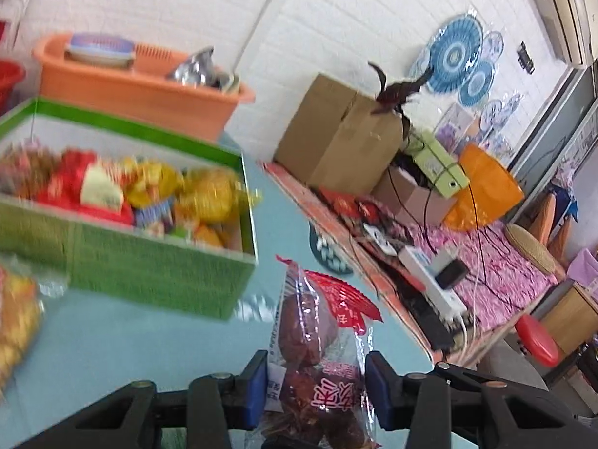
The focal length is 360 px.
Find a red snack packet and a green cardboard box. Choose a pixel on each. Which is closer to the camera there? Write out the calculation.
Red snack packet: at (322, 336), depth ~ 13.8 cm
Green cardboard box: at (172, 272), depth ~ 25.1 cm
Comparison: 13.8 < 25.1
Closer: red snack packet
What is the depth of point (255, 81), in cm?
69.6
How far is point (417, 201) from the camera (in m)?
0.959
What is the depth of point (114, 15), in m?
0.419
